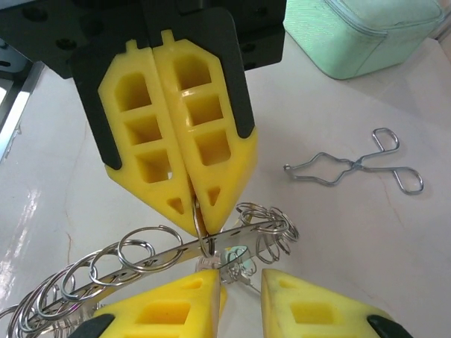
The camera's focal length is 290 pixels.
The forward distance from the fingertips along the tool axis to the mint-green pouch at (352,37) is fifteen inches.
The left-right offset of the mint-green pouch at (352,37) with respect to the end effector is six inches to the right.
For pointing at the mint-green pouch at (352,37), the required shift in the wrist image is up.
